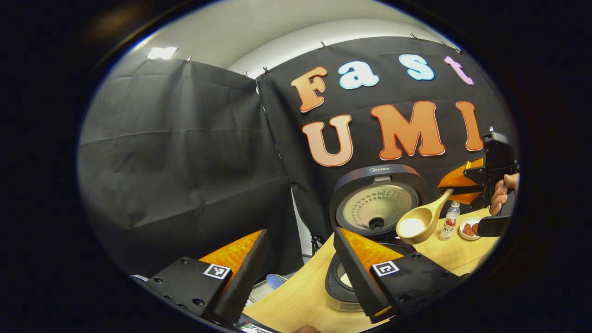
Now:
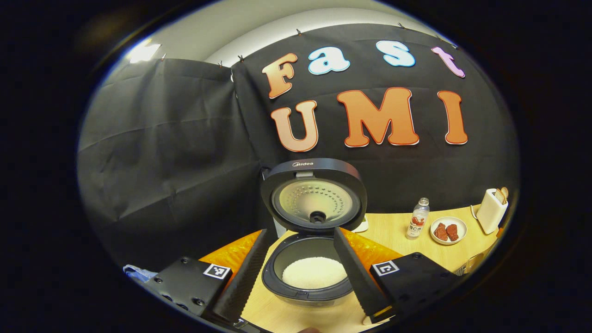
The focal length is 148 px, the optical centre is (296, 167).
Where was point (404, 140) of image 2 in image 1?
[433, 151]
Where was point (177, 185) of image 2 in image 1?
[206, 196]
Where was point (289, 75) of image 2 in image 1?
[321, 88]
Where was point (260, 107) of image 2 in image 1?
[289, 121]
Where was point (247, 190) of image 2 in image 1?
[277, 205]
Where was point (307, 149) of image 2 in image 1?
[341, 164]
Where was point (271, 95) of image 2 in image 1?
[302, 109]
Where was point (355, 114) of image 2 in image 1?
[388, 128]
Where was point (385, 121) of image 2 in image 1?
[415, 134]
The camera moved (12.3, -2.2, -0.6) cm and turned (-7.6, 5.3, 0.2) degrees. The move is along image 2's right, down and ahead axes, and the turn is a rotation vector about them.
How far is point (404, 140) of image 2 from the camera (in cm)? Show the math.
In image 1: (433, 151)
Lens distortion: too large to triangulate
Estimated depth ≈ 54.3 cm
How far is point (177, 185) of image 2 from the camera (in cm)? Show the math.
In image 1: (206, 196)
Lens distortion: too large to triangulate
Estimated depth ≈ 54.5 cm
